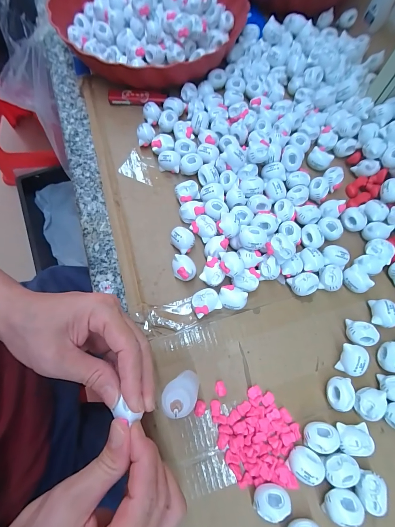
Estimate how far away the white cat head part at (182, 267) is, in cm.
25.9
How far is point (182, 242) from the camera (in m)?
0.259
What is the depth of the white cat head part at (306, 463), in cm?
20.4
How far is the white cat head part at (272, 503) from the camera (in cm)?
19.7
